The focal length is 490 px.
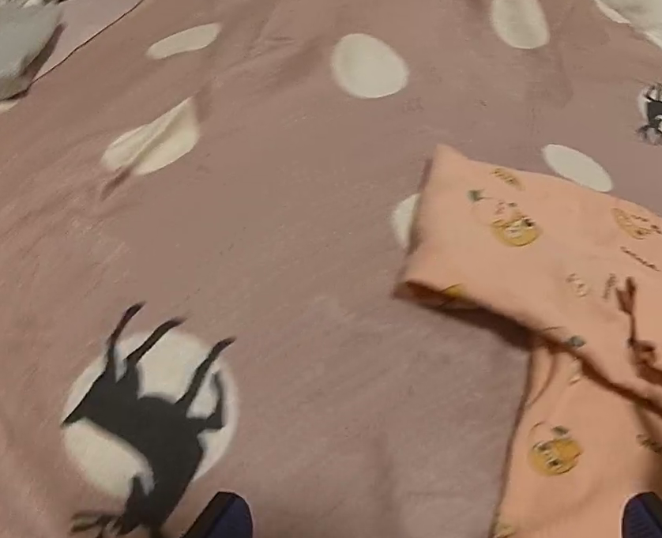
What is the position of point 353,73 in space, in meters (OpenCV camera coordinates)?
(0.011, -0.159, 0.374)

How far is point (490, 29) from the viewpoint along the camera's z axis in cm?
42.1

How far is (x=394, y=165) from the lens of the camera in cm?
31.1

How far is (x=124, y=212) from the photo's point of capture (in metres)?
0.239

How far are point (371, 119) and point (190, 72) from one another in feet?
0.483

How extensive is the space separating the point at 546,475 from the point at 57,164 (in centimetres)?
31.1

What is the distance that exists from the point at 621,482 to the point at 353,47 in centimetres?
36.8

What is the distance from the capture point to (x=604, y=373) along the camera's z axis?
0.206 metres

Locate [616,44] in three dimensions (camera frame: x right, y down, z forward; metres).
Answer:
(0.303, -0.280, 0.449)

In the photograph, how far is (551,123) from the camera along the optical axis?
414 mm

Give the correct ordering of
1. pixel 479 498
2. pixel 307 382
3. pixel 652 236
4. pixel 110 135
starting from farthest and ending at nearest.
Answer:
pixel 652 236, pixel 110 135, pixel 307 382, pixel 479 498

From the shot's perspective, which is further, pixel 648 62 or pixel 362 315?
pixel 648 62

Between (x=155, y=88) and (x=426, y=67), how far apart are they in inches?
8.87

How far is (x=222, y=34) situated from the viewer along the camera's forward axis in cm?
39.2

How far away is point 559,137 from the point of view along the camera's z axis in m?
0.404

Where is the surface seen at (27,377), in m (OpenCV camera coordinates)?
(-0.126, 0.035, 0.165)

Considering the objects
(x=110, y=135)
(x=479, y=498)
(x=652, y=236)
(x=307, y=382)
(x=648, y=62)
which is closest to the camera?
(x=479, y=498)

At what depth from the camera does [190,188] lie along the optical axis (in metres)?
0.260

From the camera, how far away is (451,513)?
6.07 inches

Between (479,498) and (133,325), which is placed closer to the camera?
(479,498)

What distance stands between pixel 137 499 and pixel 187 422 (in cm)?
3.5

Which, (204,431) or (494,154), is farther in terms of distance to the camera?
(494,154)

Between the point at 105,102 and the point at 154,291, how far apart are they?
20.0cm
